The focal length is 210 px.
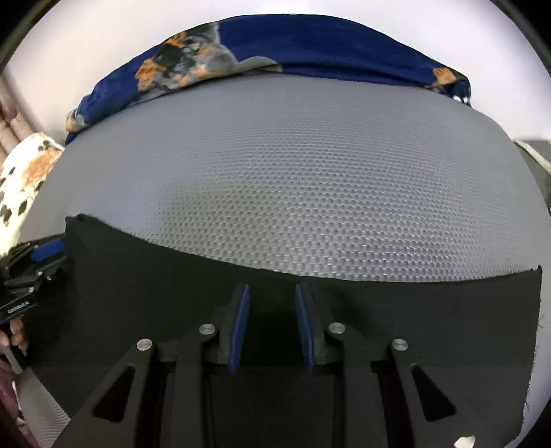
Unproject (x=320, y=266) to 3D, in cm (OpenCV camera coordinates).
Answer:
(2.7, 2.0, 12.5)

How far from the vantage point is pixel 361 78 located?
9.78 inches

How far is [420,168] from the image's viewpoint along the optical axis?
0.15 meters

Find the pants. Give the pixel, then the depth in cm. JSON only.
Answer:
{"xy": [155, 275], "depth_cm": 13.2}

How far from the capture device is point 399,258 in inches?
4.77

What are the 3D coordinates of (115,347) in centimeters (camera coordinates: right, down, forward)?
(-11.5, 8.2, 10.5)

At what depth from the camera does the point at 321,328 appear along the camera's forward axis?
0.241 ft

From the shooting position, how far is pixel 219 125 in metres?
0.21

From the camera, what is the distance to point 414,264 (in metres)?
0.12

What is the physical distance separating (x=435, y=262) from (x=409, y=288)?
31mm

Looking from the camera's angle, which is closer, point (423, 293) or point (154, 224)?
point (423, 293)

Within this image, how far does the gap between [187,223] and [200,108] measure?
0.19 metres

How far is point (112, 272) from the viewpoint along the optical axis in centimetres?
13.7

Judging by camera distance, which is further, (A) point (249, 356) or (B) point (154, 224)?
(B) point (154, 224)

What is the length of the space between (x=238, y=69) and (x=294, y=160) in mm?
252

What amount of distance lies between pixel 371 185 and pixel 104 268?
23.2 centimetres

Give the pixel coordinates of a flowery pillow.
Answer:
(24, 179)

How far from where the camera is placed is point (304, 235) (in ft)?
0.45

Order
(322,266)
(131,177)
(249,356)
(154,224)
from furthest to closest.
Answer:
1. (131,177)
2. (154,224)
3. (322,266)
4. (249,356)
